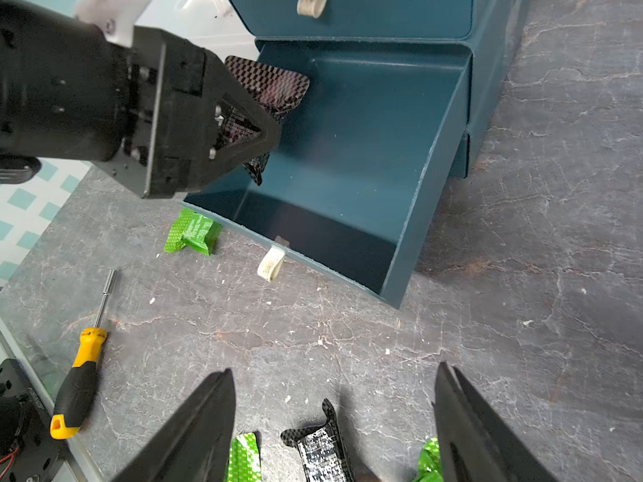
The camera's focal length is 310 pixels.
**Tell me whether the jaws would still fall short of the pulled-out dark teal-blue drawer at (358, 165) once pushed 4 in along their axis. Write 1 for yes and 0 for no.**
1

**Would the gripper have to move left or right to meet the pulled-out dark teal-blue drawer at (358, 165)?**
Right for the pulled-out dark teal-blue drawer at (358, 165).

